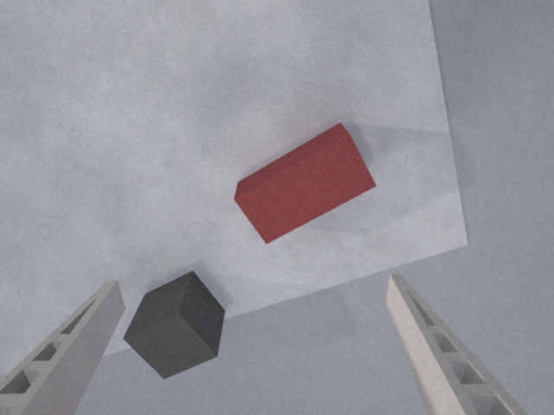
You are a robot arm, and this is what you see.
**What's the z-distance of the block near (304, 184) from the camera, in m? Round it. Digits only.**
0.19

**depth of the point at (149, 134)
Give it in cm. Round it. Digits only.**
21

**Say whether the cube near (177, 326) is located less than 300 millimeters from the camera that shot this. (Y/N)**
Y

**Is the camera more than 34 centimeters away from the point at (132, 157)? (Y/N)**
N

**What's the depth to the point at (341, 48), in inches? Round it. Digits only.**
7

